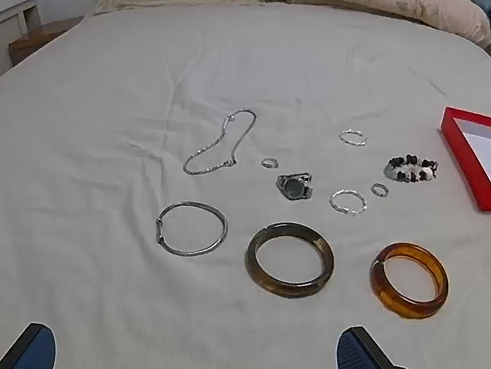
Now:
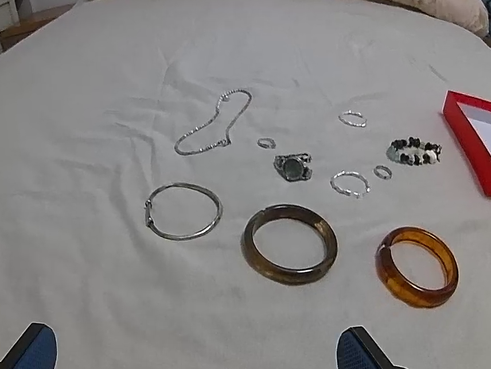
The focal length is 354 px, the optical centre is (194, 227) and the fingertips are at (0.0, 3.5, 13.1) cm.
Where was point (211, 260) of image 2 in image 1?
[217, 274]
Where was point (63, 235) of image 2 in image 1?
[77, 250]
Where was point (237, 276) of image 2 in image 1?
[241, 290]
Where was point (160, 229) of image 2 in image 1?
[170, 245]
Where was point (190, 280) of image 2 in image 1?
[197, 293]
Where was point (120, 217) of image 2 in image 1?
[131, 234]
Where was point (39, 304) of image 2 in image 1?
[54, 314]
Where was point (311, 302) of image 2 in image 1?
[309, 313]
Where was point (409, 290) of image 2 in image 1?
[401, 302]
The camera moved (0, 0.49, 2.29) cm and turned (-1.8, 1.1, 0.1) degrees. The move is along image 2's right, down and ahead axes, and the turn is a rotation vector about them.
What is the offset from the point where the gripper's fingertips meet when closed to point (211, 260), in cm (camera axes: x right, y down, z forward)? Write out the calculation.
In image 1: (217, 274)
Lens distortion: small
Corrected for the turn = (217, 274) rotated by (1.8, -1.1, -0.1) degrees = (210, 263)
Parallax in y = 263 - 260 = 3 px, too small to triangulate
Depth ≈ 27.2 cm
Right of the camera = (x - centre x) × depth / focal length = (211 - 194) × 27.2 / 354 = 1.3 cm
Down from the camera = (y - centre y) × depth / focal length = (260 - 227) × 27.2 / 354 = 2.5 cm
Offset = (right, down, depth) - fingertips = (1.3, 2.5, 27.2) - (0.0, 3.5, 13.1) = (1.3, -1.0, 14.1) cm
Between the fingers? no
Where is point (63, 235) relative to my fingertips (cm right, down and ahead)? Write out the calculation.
In image 1: (77, 250)
Lens distortion: small
Corrected for the turn = (77, 250) rotated by (1.8, -1.1, -0.1) degrees = (70, 239)
Parallax in x = 70 - 63 = 7 px, too small to triangulate
Depth ≈ 30.0 cm
Right of the camera ≈ -11.7 cm
Down from the camera ≈ 0.7 cm
Offset = (right, down, depth) - fingertips = (-11.7, 0.7, 30.0) - (0.0, 3.5, 13.1) = (-11.7, -2.8, 16.9) cm
Between the fingers? no
